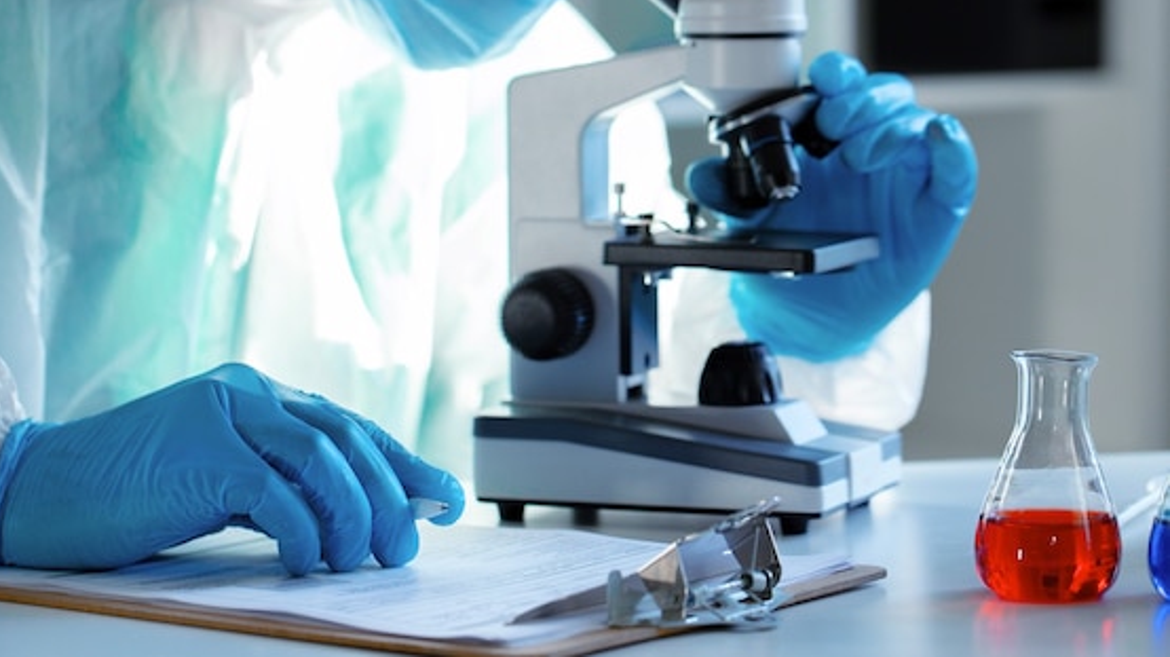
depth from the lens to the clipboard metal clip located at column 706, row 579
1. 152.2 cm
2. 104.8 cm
2.
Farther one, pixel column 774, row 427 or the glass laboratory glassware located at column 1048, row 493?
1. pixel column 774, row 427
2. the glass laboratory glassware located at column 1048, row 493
1.
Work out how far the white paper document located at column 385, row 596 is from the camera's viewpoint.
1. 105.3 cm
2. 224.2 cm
1.
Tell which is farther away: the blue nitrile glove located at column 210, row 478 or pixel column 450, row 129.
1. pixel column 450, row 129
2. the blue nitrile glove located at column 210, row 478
1.
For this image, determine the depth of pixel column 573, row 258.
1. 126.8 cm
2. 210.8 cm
1.
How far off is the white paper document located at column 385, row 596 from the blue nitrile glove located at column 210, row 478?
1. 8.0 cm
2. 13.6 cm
1.
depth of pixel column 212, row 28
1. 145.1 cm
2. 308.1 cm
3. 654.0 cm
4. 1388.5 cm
1.
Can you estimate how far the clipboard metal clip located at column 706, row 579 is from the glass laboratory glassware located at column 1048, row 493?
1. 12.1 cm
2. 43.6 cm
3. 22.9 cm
1.
